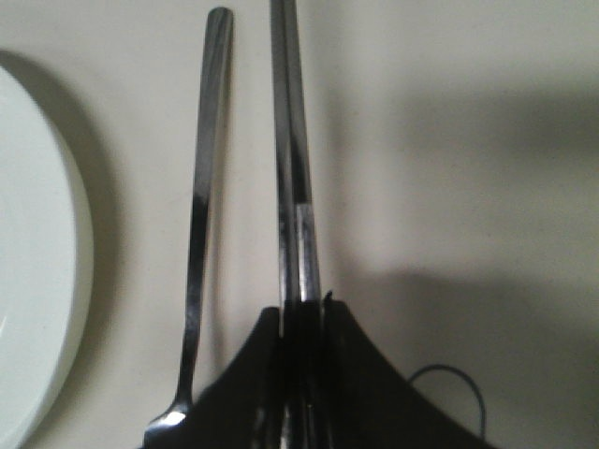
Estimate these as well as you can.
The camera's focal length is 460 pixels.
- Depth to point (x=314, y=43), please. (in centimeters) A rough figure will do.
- Roughly 16 centimeters
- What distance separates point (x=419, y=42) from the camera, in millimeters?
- Roughly 153 millimeters
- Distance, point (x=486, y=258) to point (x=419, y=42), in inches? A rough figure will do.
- Roughly 3 inches
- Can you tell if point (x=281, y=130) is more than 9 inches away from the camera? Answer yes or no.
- No
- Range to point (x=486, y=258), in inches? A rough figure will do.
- Roughly 5 inches
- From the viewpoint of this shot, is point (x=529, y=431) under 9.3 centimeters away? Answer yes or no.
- No
